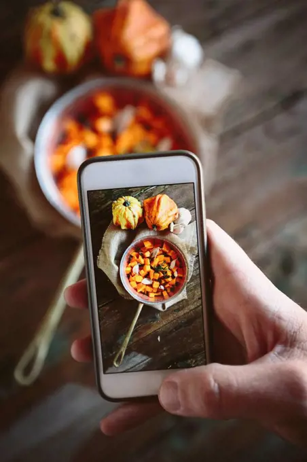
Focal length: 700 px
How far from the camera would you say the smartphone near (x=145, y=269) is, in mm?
395 millimeters
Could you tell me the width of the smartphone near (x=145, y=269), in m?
0.068 meters
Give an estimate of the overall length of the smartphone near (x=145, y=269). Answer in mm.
136 millimeters
